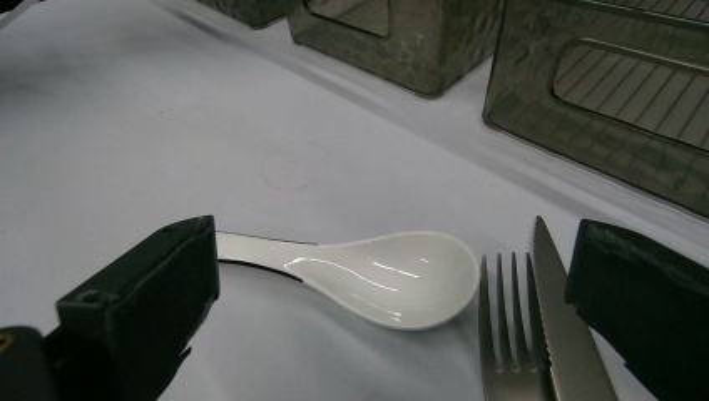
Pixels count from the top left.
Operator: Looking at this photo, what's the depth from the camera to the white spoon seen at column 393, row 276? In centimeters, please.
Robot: About 14.8 centimeters
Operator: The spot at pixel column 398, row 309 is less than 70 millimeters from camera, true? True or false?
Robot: False
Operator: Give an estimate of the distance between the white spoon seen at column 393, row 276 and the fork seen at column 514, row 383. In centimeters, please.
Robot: About 5.6 centimeters
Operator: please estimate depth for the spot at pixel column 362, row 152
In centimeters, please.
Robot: About 20.8 centimeters
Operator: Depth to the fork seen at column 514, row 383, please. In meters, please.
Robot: About 0.123 meters
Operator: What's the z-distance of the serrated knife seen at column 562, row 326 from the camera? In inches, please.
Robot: About 5.2 inches
